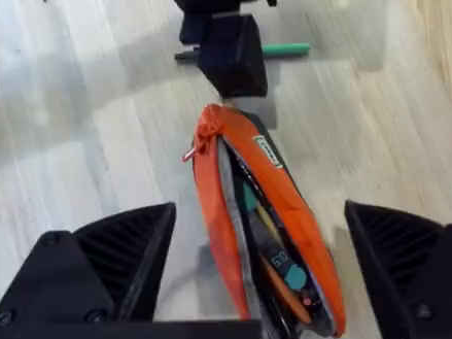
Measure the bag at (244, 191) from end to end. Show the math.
True size ≈ 21.3 cm
Endpoints: (208, 105), (302, 328)
Apparent size = √((302 − 208)² + (328 − 105)²) = 242 px
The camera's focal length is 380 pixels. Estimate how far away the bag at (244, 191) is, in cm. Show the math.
Distance from the camera = focal length × true size / apparent size = 380 × 21.3 / 242 = 33.4 cm
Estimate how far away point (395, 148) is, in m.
0.39
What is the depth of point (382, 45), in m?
0.40
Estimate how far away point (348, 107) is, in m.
0.40
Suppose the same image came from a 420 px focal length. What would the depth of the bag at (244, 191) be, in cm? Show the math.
Distance from the camera = focal length × true size / apparent size = 420 × 21.3 / 242 = 37.0 cm
